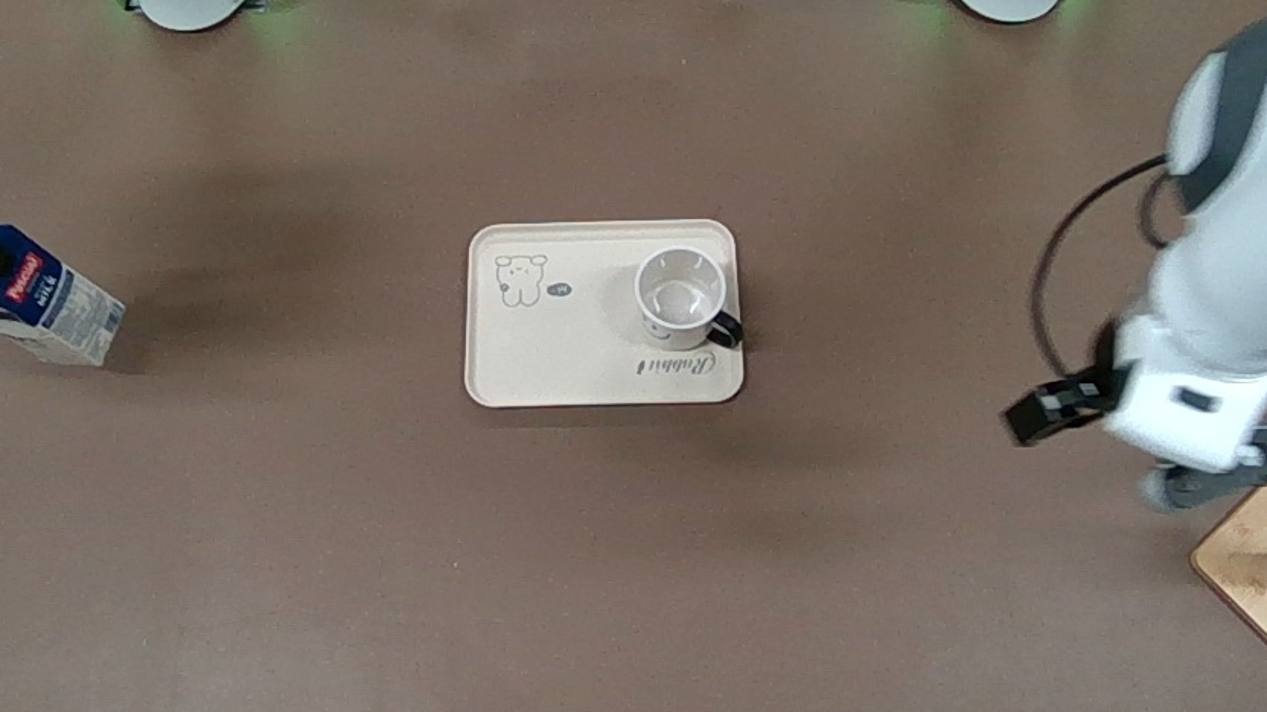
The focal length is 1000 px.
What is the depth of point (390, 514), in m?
1.064
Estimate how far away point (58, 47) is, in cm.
127.7
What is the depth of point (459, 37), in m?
1.274
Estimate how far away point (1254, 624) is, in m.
0.996
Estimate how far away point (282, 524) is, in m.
1.062
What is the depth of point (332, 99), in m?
1.243
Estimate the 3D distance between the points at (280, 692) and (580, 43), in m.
0.819
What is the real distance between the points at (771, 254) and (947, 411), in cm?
26.1
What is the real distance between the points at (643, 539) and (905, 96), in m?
0.632
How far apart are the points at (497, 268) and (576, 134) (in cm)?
20.2
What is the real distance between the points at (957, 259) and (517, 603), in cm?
63.0
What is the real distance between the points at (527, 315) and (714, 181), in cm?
27.6
